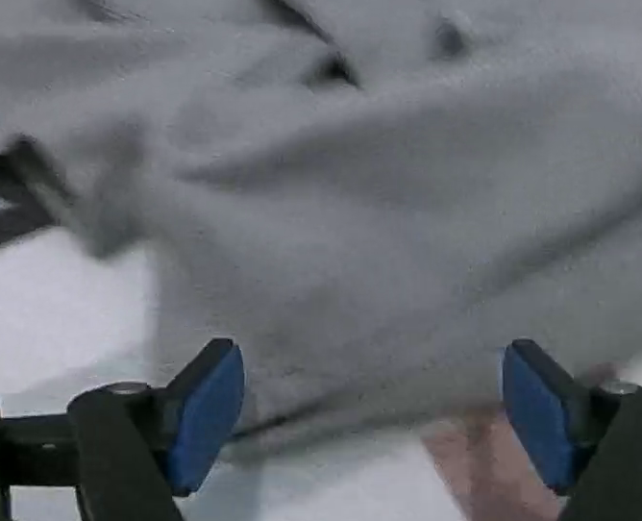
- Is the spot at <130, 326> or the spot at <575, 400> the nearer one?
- The spot at <575, 400> is closer.
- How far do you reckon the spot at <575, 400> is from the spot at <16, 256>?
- The distance is about 20.3 centimetres.
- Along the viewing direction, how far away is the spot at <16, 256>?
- It's 24.3 centimetres away.
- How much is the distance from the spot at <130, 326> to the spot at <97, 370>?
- Close to 1.9 centimetres.
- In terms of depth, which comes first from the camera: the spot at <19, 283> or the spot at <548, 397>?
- It's the spot at <548, 397>.
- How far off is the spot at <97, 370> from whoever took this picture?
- It's about 22.5 centimetres away.
